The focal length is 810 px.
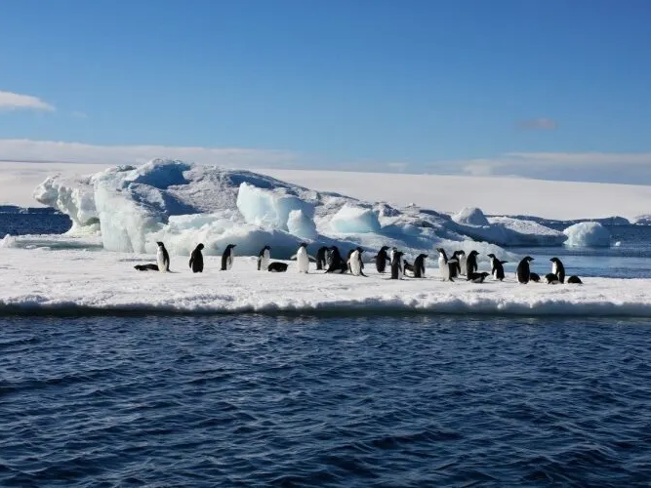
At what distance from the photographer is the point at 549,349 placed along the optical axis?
1276cm

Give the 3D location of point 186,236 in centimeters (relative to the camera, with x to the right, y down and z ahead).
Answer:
(-491, -26, 2872)

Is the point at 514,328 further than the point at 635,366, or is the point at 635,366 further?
the point at 514,328

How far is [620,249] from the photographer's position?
184 ft

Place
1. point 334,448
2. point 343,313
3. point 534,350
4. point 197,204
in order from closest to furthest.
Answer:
point 334,448 → point 534,350 → point 343,313 → point 197,204

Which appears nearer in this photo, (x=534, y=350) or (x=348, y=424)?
(x=348, y=424)

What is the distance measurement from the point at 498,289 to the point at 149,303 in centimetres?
752

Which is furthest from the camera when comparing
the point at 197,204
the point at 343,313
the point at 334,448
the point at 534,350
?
the point at 197,204

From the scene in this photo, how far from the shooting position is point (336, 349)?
12.4 m

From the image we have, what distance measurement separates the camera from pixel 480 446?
794 centimetres

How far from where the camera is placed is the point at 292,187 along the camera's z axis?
1841 inches

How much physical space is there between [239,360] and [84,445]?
3.89 m

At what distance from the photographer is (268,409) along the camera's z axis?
358 inches

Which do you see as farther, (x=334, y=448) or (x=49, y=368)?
(x=49, y=368)

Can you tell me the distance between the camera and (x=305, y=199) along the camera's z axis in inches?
1786

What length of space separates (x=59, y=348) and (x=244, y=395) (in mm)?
3870

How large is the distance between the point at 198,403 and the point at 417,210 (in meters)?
43.7

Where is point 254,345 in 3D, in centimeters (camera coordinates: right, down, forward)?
(-110, 157, 1257)

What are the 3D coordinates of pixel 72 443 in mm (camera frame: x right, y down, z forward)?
(-2427, 1917, 7771)

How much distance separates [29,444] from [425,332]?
7878 mm

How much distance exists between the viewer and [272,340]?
13.0 meters

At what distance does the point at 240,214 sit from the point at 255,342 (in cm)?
2224

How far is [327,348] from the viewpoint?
1245 cm
